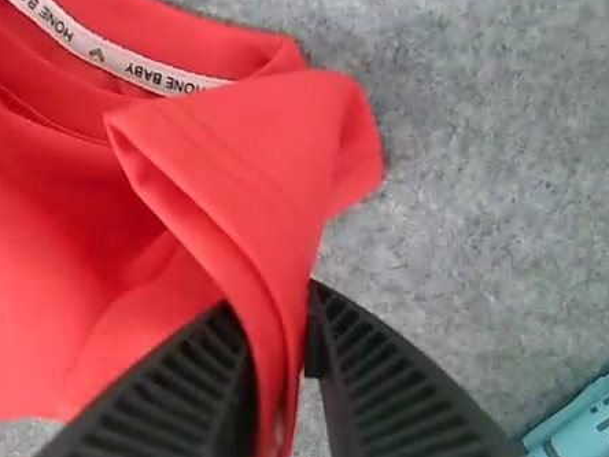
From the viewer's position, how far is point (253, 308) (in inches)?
4.62

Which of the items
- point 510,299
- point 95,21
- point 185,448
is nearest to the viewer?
point 185,448

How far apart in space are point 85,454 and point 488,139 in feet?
0.519

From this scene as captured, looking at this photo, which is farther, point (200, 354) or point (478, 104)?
point (478, 104)

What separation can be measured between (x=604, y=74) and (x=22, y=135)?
0.179m

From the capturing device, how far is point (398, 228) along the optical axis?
0.211 metres

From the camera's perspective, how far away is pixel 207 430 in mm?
93

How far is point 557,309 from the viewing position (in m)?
0.215

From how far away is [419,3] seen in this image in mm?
191

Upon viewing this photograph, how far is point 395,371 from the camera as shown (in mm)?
103

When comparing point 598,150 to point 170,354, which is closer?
point 170,354

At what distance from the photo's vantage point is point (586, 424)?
0.679 ft

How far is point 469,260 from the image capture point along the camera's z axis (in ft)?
0.695

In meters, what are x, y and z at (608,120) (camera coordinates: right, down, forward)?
(0.100, -0.036, 0.198)

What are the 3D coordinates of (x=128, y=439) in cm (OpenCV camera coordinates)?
(-2.4, 2.9, 8.8)

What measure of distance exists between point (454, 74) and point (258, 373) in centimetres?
12.5

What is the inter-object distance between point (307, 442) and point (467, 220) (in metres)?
0.099

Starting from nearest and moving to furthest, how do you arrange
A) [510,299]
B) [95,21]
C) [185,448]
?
1. [185,448]
2. [95,21]
3. [510,299]

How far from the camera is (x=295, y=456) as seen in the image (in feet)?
0.760

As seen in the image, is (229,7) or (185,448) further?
(229,7)

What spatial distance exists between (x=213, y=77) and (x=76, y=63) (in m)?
0.041

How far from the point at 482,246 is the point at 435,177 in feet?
0.096

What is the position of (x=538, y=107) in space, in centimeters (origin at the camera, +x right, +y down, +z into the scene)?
(7.7, -4.0, 19.8)
